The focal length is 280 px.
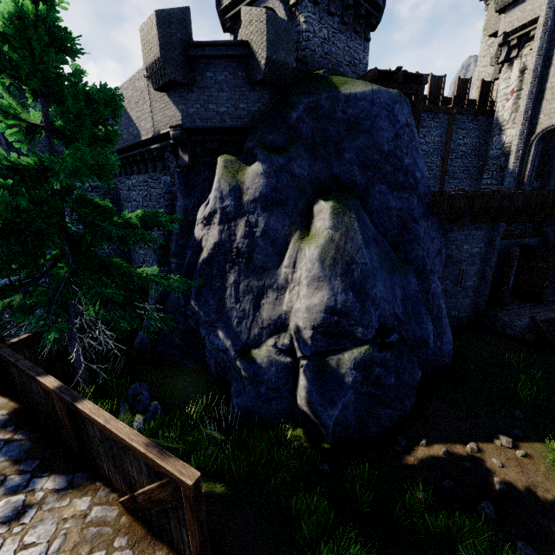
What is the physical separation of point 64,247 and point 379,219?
8.89 metres

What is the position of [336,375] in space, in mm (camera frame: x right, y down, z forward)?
(1528, 2547, 7246)

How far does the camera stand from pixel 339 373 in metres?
7.22

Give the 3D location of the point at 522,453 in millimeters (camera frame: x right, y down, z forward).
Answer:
(5680, 4071, 6434)

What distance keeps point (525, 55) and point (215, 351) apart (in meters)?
22.2

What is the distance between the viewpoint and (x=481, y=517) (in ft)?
16.8

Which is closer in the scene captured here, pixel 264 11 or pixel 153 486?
pixel 153 486

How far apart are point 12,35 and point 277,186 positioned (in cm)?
627

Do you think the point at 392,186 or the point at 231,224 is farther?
the point at 392,186

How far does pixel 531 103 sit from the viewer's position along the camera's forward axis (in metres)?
14.8

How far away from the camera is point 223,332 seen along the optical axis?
8.31 meters

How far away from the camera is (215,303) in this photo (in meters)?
8.47

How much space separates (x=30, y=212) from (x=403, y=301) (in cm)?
927

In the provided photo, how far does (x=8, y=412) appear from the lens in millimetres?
5688

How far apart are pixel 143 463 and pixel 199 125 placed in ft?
33.6

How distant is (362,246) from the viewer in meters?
7.64

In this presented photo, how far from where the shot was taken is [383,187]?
31.1 ft

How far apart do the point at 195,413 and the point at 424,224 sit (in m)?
9.70

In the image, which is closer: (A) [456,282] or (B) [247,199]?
(B) [247,199]

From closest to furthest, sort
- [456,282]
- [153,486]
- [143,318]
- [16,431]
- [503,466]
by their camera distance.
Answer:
1. [153,486]
2. [16,431]
3. [503,466]
4. [456,282]
5. [143,318]

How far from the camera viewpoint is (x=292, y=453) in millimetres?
6605

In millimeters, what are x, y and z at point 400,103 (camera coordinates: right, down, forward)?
(4484, -6354, 10141)

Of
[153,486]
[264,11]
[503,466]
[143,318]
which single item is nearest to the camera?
[153,486]
